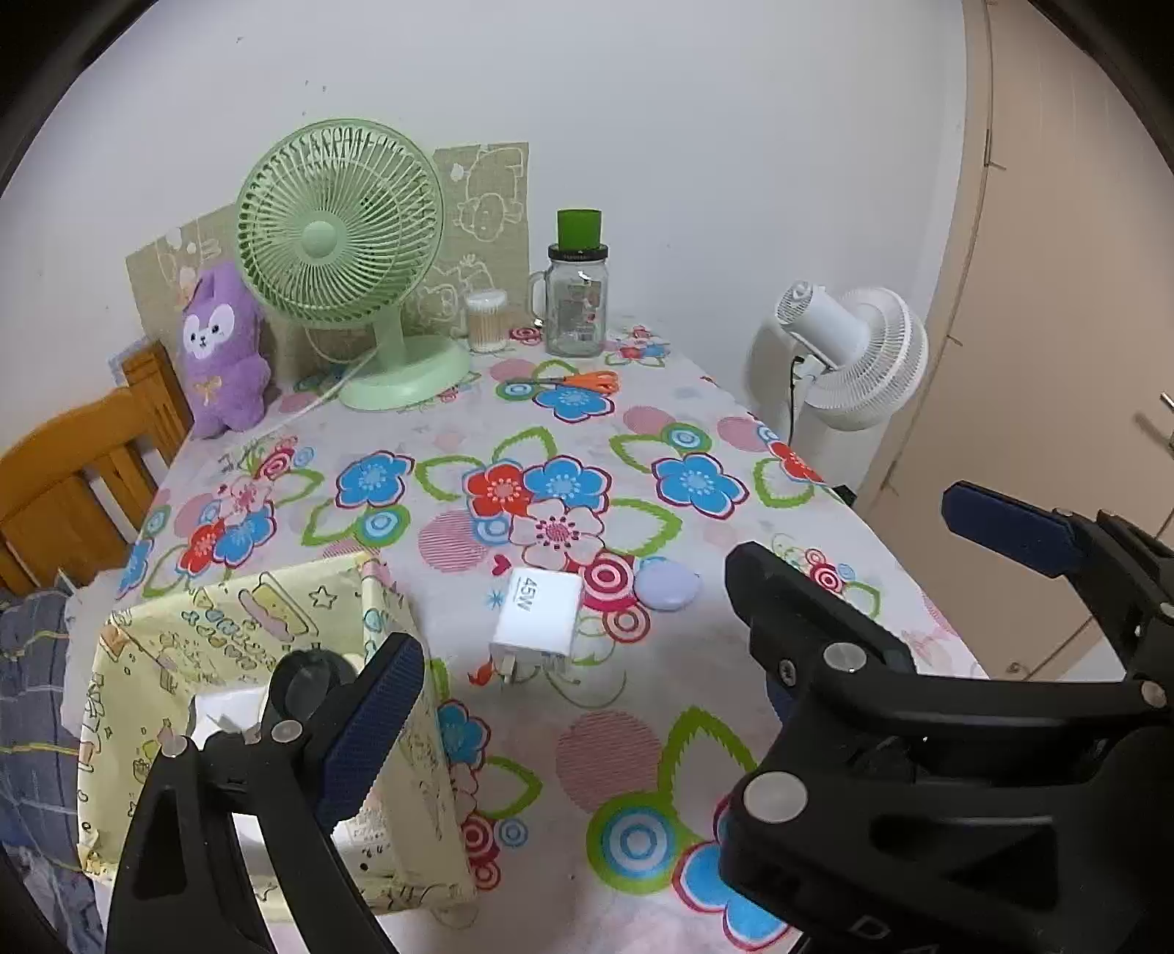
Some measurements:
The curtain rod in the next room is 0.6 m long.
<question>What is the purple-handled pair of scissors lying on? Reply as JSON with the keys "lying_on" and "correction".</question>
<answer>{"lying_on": "the tablecloth", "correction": "The scissors have orange handles, not purple ones."}</answer>
<question>I need the width of the small lilac rounded case at pixel x=666, y=584. Use metres. Use a full sentence.</question>
<answer>The small lilac rounded case at pixel x=666, y=584 measures 0.044m across.</answer>
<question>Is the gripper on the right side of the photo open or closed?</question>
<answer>The gripper on the right is open.</answer>
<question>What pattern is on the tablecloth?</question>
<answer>Colourful flowers, leaves and circles</answer>
<question>Which sits in front relative to the camera, the white floor fan at pixel x=852, y=353 or the green desk fan at pixel x=342, y=228? Use a full sentence.</question>
<answer>Looking at the white floor fan at pixel x=852, y=353 and the green desk fan at pixel x=342, y=228, what sits nearer the lens is the green desk fan.</answer>
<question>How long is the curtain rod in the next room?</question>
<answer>The curtain rod in the next room is 0.6 m long.</answer>
